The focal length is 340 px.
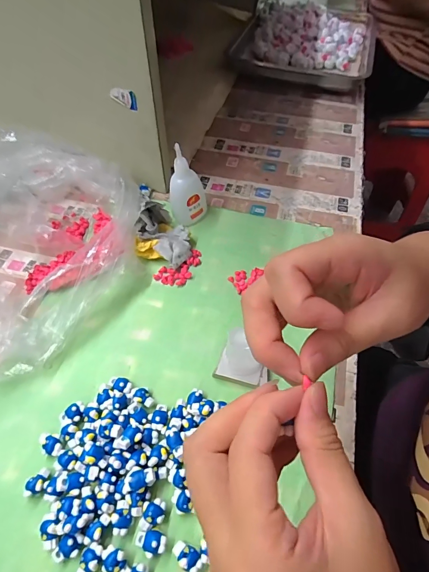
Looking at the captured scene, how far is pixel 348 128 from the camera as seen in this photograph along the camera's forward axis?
53.9cm

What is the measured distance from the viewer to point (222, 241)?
415mm

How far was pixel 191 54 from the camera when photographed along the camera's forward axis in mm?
632

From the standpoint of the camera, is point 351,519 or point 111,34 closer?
point 351,519

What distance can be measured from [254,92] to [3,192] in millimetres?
435

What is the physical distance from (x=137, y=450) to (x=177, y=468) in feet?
0.112

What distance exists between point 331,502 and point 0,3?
1.584 ft

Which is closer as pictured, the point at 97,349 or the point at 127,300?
the point at 97,349

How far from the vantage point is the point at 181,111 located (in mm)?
570

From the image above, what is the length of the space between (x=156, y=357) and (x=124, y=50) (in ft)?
0.987

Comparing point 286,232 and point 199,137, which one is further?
point 199,137

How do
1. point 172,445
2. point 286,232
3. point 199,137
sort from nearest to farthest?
point 172,445 < point 286,232 < point 199,137

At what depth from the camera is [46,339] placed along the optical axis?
312mm

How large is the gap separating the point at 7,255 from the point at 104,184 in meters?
0.142

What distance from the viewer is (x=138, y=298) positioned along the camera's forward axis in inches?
14.47

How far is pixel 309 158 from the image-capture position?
0.501 meters

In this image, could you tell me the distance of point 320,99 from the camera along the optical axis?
581 mm

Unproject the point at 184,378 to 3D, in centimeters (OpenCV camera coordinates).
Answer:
(-2.8, 8.5, 30.8)

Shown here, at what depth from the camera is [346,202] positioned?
1.472 ft

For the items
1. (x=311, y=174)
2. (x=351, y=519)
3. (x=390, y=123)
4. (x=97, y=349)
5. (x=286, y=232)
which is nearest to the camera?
(x=351, y=519)

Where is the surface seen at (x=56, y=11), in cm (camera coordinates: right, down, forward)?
(-14.9, -25.8, 33.8)

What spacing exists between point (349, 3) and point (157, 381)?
0.944 m

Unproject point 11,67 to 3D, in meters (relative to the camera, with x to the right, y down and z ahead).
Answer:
(-0.217, -0.233, 0.380)
